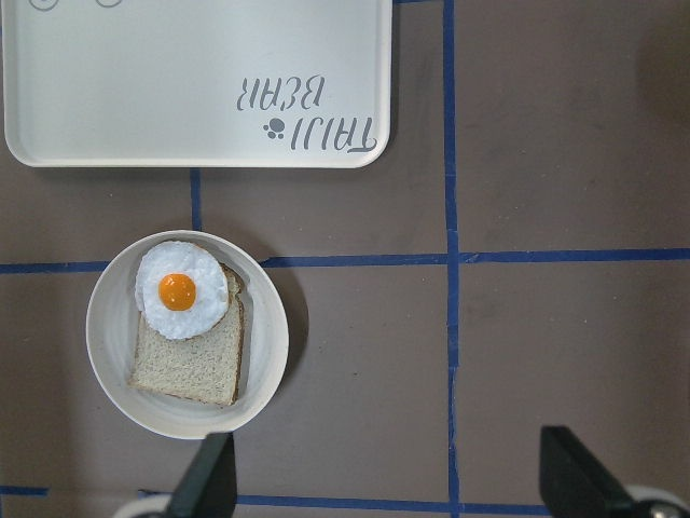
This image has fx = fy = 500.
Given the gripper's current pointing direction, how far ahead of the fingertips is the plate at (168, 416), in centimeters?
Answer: 31
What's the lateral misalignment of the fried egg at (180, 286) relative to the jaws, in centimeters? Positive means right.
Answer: -17
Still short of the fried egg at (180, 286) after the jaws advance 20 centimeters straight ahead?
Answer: yes
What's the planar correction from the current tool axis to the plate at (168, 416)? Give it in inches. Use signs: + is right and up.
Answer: [-7, -5]
